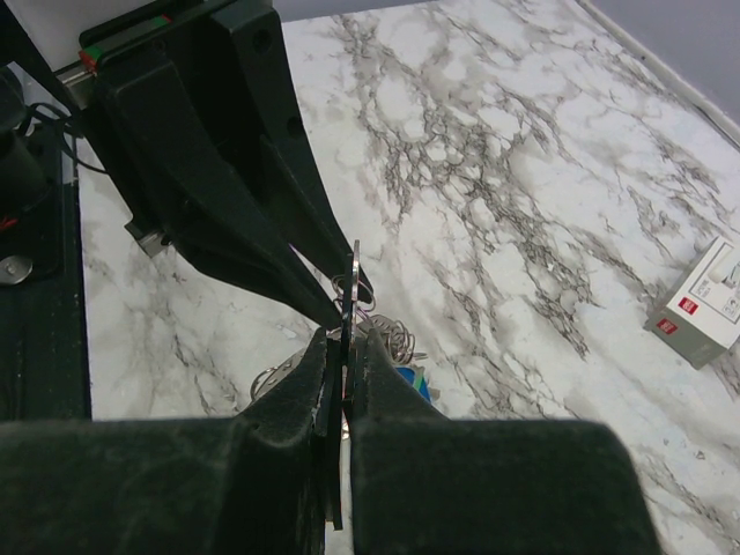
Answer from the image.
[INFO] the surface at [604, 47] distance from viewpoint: 0.617 m
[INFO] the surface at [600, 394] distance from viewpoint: 0.356 m
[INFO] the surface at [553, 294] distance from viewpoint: 0.403 m
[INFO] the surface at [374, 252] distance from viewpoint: 0.415 m
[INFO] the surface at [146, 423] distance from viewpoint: 0.033 m
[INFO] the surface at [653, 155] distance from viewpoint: 0.506 m
